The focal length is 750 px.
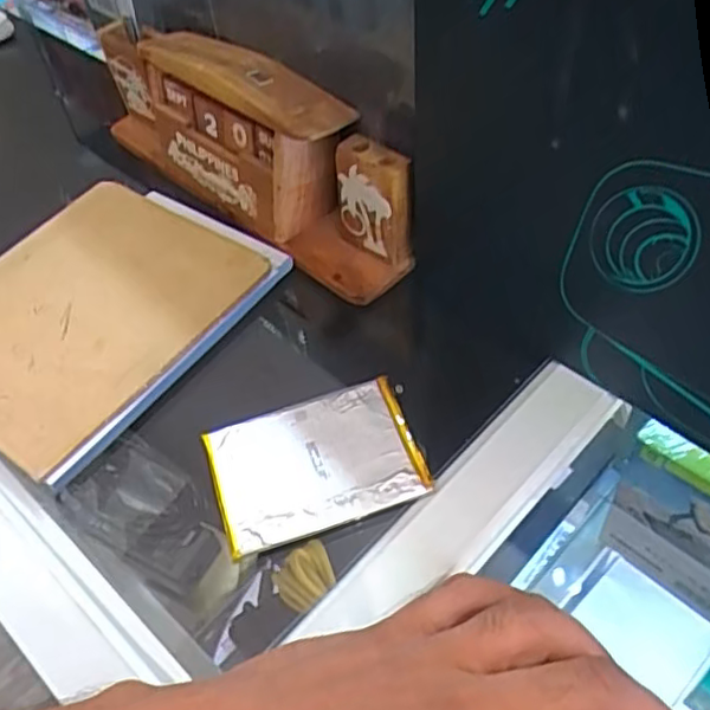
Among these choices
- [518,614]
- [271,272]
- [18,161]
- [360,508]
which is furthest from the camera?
[18,161]

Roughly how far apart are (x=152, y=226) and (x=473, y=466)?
0.729 feet

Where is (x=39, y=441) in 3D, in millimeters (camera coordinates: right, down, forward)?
(-140, 39, 331)

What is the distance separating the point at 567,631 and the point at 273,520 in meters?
0.122

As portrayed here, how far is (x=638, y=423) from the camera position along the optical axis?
44.0 cm

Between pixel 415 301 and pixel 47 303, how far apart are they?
0.636 feet

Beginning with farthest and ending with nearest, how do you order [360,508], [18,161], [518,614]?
[18,161] > [360,508] > [518,614]

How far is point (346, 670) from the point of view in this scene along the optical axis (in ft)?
0.744

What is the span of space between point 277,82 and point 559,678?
0.984ft

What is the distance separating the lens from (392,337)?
443 mm

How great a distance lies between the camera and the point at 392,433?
0.331 meters

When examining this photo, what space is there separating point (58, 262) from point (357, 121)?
17.8 cm

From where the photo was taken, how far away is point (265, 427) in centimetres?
33.6

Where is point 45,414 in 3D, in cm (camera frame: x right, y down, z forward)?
(-14.1, 2.7, 34.1)

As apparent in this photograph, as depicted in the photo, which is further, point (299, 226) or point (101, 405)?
point (299, 226)

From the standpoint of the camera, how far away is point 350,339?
0.463 meters

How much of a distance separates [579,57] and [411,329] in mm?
203

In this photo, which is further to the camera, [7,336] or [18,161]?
[18,161]

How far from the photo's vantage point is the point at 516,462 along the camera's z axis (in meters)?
0.317

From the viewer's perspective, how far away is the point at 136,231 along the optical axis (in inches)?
16.15

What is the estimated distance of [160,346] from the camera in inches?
14.17

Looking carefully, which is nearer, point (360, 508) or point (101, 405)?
point (360, 508)

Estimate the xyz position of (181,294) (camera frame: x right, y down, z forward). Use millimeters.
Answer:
(-87, -31, 376)
